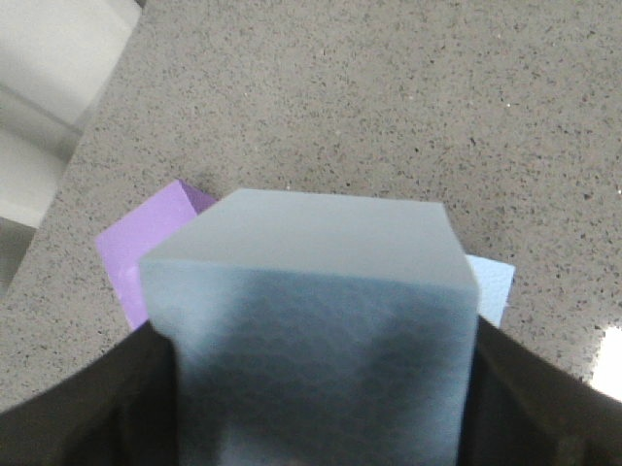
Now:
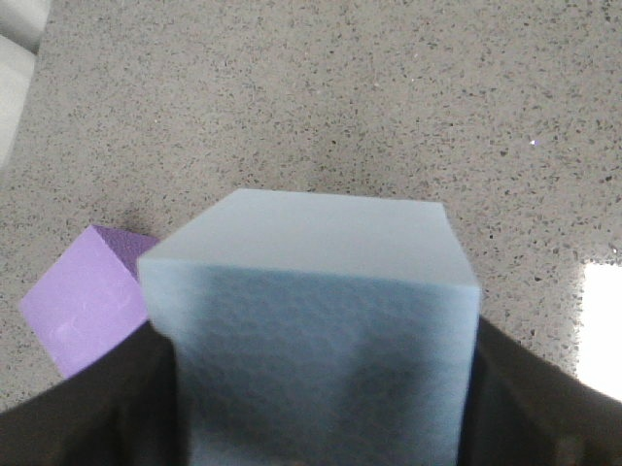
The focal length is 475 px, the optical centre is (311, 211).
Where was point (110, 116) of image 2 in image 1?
[203, 81]
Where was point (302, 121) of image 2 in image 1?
[389, 123]
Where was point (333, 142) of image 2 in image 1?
[416, 149]
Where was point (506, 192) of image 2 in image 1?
[582, 235]
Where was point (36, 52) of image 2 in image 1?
[143, 5]
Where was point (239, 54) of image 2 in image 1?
[339, 46]
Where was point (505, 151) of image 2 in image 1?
[590, 195]
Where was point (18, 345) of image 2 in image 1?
[75, 277]
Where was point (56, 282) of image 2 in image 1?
[135, 227]
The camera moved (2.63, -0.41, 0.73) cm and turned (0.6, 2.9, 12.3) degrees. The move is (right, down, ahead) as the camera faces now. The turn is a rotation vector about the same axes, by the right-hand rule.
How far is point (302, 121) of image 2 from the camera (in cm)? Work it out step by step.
Match in image 1: (389, 123)
Lens distortion: small
With the camera's turn undone = (389, 123) rotated by (-0.6, -2.9, -12.3) degrees = (345, 117)
Parallax in x = 345 − 302 = 43 px
Pixels from centre = 345 − 311 = 34 px
Depth = (focal length × move right − pixels from centre × move ahead) / parallax = (475 × 2.63 − 34 × 0.73) / 43 = (1249.25 − 24.82) / 43 = 1224.43 / 43 = 28.5 cm
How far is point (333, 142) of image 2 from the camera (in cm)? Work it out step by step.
Match in image 1: (416, 149)
Lens distortion: small
With the camera's turn undone = (416, 149) rotated by (-0.6, -2.9, -12.3) degrees = (376, 136)
Parallax in x = 376 − 333 = 43 px
Pixels from centre = 376 − 311 = 65 px
Depth = (focal length × move right − pixels from centre × move ahead) / parallax = (475 × 2.63 − 65 × 0.73) / 43 = (1249.25 − 47.45) / 43 = 1201.8 / 43 = 27.9 cm
